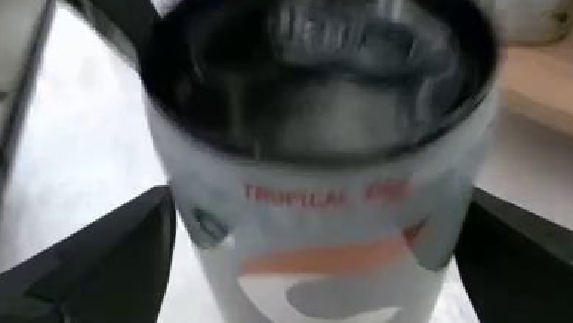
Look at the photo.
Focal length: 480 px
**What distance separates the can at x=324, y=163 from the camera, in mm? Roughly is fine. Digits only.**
62

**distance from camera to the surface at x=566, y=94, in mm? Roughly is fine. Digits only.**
221

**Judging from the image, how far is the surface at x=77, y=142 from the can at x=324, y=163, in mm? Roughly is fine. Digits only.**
257

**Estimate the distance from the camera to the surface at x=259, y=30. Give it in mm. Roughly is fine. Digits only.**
86

